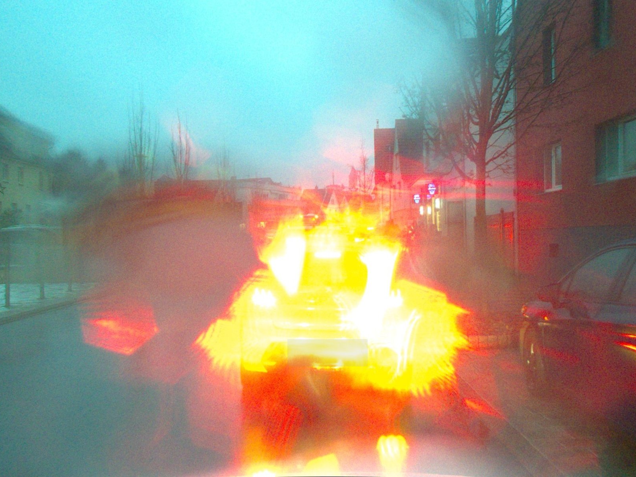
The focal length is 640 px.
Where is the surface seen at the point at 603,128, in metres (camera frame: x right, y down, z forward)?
(6.02, -2.21, 13.44)

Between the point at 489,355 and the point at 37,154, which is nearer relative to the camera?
the point at 489,355

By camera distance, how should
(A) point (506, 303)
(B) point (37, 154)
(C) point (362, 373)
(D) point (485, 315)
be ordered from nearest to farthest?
(C) point (362, 373) → (D) point (485, 315) → (A) point (506, 303) → (B) point (37, 154)

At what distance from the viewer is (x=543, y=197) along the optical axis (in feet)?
54.7

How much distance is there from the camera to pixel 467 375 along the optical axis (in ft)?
23.1

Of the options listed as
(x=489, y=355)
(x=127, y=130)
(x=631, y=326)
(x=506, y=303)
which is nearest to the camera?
(x=631, y=326)

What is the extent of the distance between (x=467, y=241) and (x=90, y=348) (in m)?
17.9

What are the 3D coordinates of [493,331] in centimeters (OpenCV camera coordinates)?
(243, 122, 884)

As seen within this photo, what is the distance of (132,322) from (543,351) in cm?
723

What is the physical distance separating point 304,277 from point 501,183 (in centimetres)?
1950

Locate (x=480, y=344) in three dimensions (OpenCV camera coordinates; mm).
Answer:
(2141, 1336, 8430)

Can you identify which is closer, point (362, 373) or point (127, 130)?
point (362, 373)

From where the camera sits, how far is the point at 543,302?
18.8ft

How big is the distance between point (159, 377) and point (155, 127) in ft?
63.2

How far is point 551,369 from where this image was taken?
553 centimetres

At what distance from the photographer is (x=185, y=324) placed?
10716 mm

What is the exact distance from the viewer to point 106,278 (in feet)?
56.8

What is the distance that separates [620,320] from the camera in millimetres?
4285

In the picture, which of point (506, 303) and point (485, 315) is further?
point (506, 303)

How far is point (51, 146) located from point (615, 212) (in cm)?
5459

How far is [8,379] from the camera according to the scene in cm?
691

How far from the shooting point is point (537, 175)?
17.1 meters

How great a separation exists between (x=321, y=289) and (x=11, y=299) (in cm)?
936
